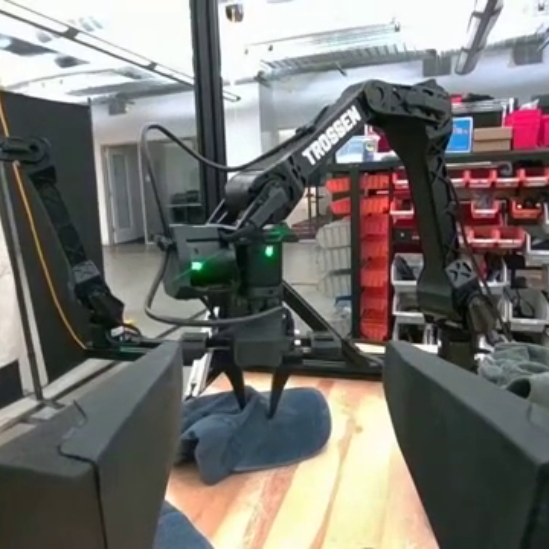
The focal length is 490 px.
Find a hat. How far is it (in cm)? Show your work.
Location: (253, 435)
Edge pixels: (246, 389), (260, 470)
Apparent size = sqrt((260 - 246)**2 + (470 - 389)**2) = 82 px
True size ~ 9.3 cm
Depth = focal length * true size / apparent size = 490 * 9.3 / 82 = 55.6 cm
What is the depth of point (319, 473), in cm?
50.8
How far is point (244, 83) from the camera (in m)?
4.942
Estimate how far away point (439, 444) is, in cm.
8.0
